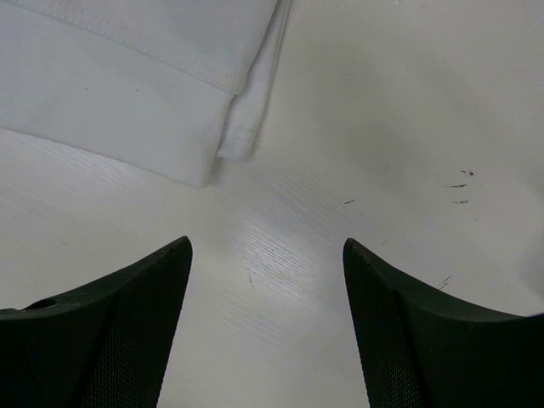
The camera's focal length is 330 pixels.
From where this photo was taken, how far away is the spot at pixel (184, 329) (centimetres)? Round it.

Approx. 28 centimetres.

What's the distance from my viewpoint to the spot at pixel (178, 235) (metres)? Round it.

Approx. 0.24 metres.

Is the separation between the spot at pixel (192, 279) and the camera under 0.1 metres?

No.

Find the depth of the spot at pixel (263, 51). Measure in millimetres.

Approx. 192 millimetres.

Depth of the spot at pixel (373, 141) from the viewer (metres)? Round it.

Approx. 0.22 metres.

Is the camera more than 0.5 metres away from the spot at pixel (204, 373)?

No.

